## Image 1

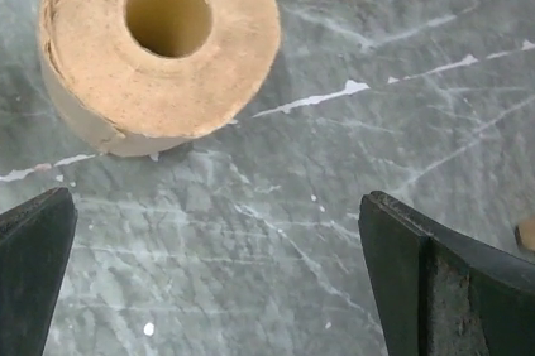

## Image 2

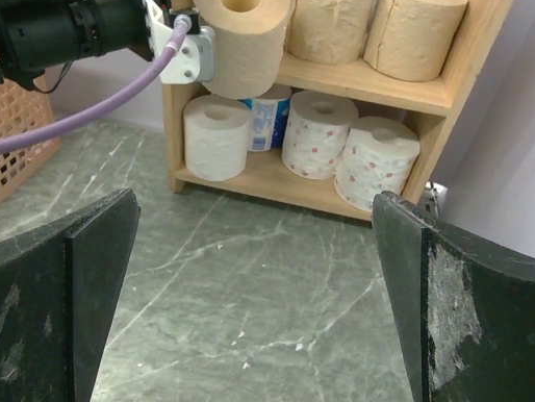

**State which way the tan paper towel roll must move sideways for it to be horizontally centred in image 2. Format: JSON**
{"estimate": "left"}

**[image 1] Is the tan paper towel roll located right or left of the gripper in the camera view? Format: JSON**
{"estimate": "left"}

